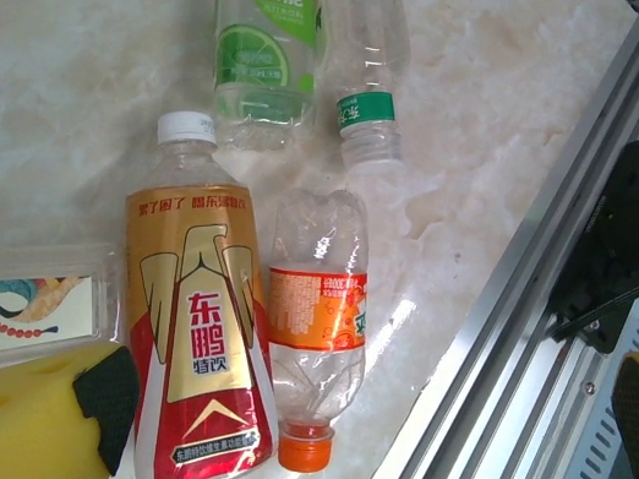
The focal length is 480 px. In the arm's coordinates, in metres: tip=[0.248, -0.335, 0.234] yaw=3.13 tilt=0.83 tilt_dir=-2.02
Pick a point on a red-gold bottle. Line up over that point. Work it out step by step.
Red-gold bottle: at (196, 350)
Where the gripper would land: (239, 347)
Gap right in the picture ≈ -0.019 m
Gap up in the picture ≈ -0.001 m
Picture right, in the arm's axes = (cos(yaw), sin(yaw)) = (cos(3.13), sin(3.13)) = (-1.000, 0.012)
Picture up, in the arm's axes = (-sin(yaw), cos(yaw)) = (-0.012, -1.000)
Move = gap right · picture right + gap up · picture up = -0.019 · (-1.000, 0.012) + (-0.001) · (-0.012, -1.000) = (0.019, 0.001) m
New position = tip + move = (0.248, -0.335) + (0.019, 0.001) = (0.267, -0.334) m
Distance to move = √(0.019² + 0.001²) = 0.019 m
Lined up before moving (within 0.02 m)? 0.019 < 0.02, so yes
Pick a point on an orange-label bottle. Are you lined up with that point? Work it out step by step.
Orange-label bottle: at (318, 321)
Where the gripper would land: (239, 347)
Gap right in the picture ≈ 0.043 m
Gap up in the picture ≈ 0.012 m
Picture right, in the arm's axes = (cos(yaw), sin(yaw)) = (cos(3.13), sin(3.13)) = (-1.000, 0.012)
Picture up, in the arm's axes = (-sin(yaw), cos(yaw)) = (-0.012, -1.000)
Move = gap right · picture right + gap up · picture up = 0.043 · (-1.000, 0.012) + 0.012 · (-0.012, -1.000) = (-0.043, -0.011) m
New position = tip + move = (0.248, -0.335) + (-0.043, -0.011) = (0.205, -0.346) m
Distance to move = √((-0.043)² + (-0.011)²) = 0.044 m
Lined up (within 0.02 m)? 0.044 ≥ 0.02, so no
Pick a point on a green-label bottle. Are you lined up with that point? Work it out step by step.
Green-label bottle: at (269, 33)
Where the gripper would land: (239, 347)
Gap right in the picture ≈ 0.004 m
Gap up in the picture ≈ 0.171 m
Picture right, in the arm's axes = (cos(yaw), sin(yaw)) = (cos(3.13), sin(3.13)) = (-1.000, 0.012)
Picture up, in the arm's axes = (-sin(yaw), cos(yaw)) = (-0.012, -1.000)
Move = gap right · picture right + gap up · picture up = 0.004 · (-1.000, 0.012) + 0.171 · (-0.012, -1.000) = (-0.006, -0.171) m
New position = tip + move = (0.248, -0.335) + (-0.006, -0.171) = (0.242, -0.506) m
Distance to move = √((-0.006)² + (-0.171)²) = 0.171 m
Lined up (within 0.02 m)? 0.171 ≥ 0.02, so no
